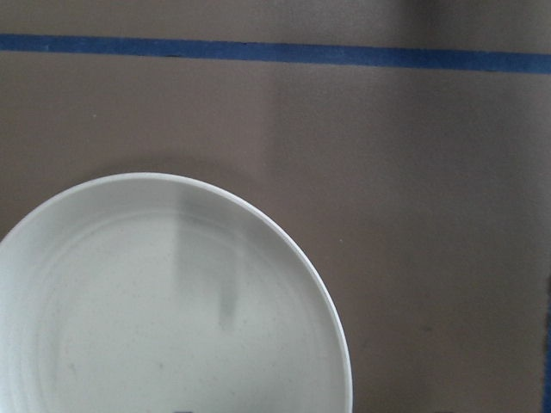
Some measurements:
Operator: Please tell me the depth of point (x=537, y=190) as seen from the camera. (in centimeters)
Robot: about 20.1 centimeters
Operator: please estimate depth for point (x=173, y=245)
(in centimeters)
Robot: about 21.9 centimeters
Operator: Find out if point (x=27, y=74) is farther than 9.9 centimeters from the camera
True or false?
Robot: true
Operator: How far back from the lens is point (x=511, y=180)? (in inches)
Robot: about 8.0 inches
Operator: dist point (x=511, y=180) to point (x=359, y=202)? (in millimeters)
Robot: about 77 millimeters
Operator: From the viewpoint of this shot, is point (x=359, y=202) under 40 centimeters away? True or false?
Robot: true
